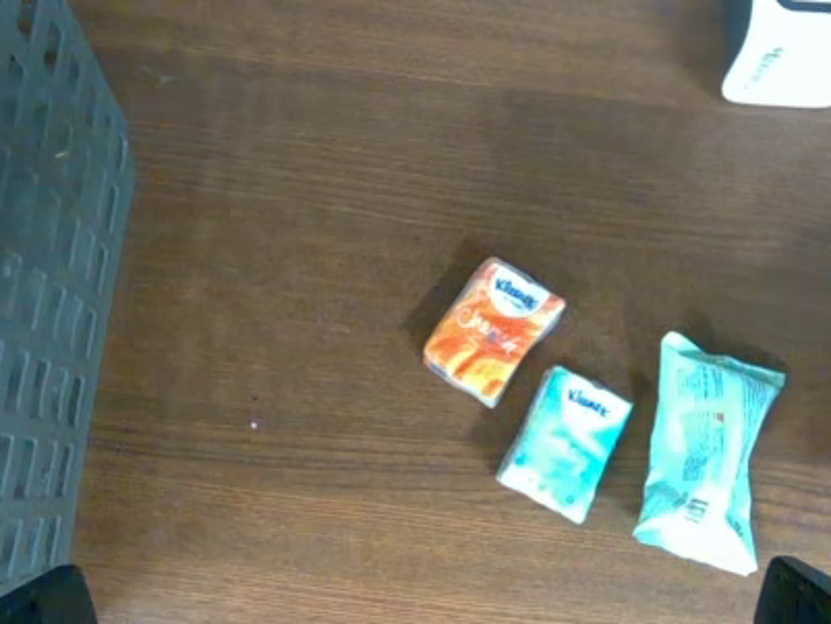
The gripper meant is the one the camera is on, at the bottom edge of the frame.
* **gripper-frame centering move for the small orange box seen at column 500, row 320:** 1.6 inches to the right and 3.1 inches down.
